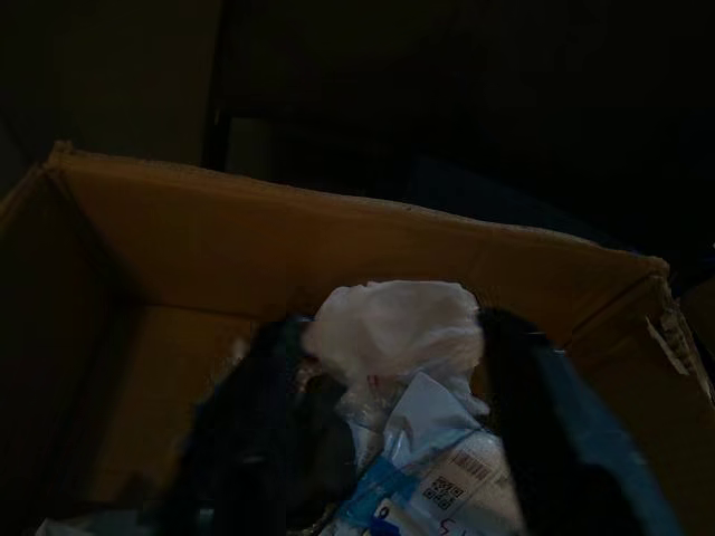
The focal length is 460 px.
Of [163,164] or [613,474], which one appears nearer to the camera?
[613,474]

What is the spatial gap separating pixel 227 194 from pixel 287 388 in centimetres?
19.4

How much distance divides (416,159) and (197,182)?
247 millimetres

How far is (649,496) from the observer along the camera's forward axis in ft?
0.202

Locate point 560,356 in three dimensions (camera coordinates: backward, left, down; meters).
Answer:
(-0.085, -0.037, 0.017)

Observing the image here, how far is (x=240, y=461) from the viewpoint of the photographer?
71 mm

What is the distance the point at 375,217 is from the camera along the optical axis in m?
0.272

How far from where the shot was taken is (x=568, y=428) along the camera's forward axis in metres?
0.069

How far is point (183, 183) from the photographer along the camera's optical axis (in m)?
0.252

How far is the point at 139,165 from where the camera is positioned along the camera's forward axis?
0.811ft

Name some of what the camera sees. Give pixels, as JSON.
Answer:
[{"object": "white bag", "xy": [391, 317]}]

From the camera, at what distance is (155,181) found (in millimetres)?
249

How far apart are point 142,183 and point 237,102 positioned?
23.2 cm

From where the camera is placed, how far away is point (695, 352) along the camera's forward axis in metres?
0.288

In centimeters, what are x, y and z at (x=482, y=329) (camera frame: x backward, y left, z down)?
(-10.1, -2.7, 1.4)
